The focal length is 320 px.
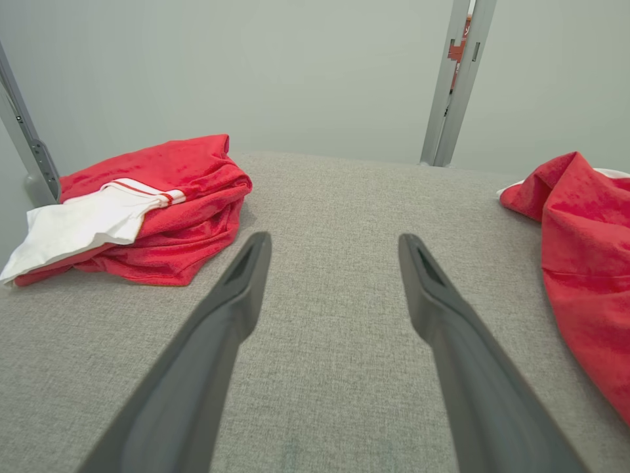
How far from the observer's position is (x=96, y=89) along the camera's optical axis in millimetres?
722

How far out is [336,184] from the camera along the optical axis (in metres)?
0.37

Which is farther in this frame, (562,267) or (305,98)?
(305,98)

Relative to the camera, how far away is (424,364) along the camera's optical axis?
195 mm

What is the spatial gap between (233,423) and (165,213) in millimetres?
158

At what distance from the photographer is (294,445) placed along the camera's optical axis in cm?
16.5

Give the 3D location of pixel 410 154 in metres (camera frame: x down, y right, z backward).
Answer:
(-0.195, 0.225, -0.744)

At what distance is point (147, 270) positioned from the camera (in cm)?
24.5

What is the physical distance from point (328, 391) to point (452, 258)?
15.2 centimetres

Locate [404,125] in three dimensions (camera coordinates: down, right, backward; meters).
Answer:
(-0.249, 0.201, -0.706)

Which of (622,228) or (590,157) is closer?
(622,228)

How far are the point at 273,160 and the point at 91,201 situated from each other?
23.0 cm

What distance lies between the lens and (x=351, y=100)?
68.7cm

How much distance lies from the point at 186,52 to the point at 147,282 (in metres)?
0.61

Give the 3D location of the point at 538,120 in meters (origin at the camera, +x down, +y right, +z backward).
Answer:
(-0.250, 0.482, -0.660)

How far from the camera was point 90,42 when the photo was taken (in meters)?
0.66

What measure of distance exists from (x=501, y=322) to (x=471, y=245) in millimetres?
82

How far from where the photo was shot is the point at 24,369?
0.19 meters

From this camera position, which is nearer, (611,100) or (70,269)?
(70,269)

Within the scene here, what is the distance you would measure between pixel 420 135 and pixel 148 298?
661 mm

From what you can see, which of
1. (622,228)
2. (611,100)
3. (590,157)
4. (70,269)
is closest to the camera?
(622,228)

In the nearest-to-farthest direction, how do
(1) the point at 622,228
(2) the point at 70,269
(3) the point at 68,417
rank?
1. (3) the point at 68,417
2. (1) the point at 622,228
3. (2) the point at 70,269

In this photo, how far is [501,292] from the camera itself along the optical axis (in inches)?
9.34
